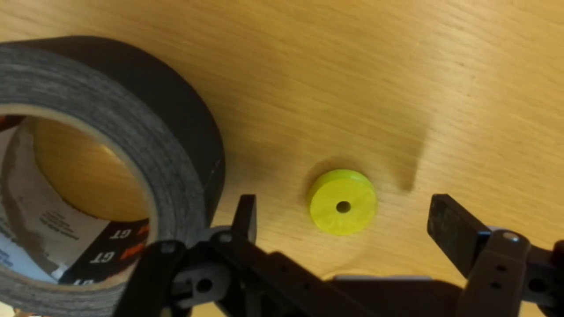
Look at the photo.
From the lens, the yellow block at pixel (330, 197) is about 0.166 m away.
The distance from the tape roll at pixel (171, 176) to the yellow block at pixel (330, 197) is 0.082 m.
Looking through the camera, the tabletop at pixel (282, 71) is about 0.150 m away.
